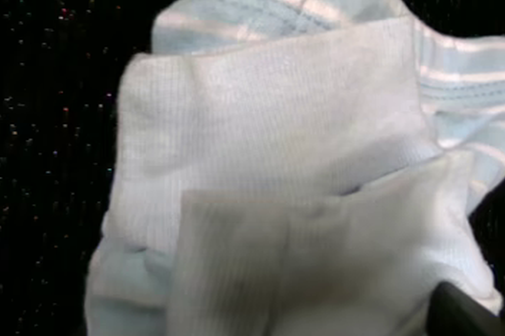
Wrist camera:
- What side-to-side motion aligns the claw with the cloth at 326,125?
- Right: 1.0 centimetres
- How far does the hand need to go straight ahead to be even with the cloth at 326,125?
(A) 4.0 centimetres
(B) 1.9 centimetres
(C) 0.9 centimetres
(D) 0.4 centimetres
- (B)
- Point the gripper at the cloth at 326,125: going by the camera picture, up or down?
(A) down
(B) up
- (B)
